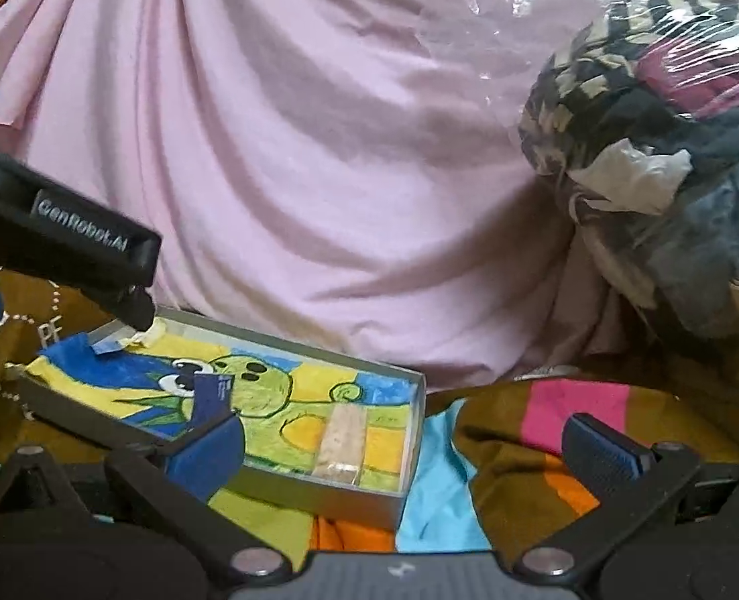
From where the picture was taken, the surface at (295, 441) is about 0.419 m away.
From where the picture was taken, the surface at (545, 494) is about 0.334 m away.
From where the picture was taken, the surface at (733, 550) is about 0.047 m away.
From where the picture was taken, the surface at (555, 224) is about 0.617 m away.
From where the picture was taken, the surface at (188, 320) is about 0.571 m away.
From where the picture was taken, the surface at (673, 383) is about 0.506 m away.
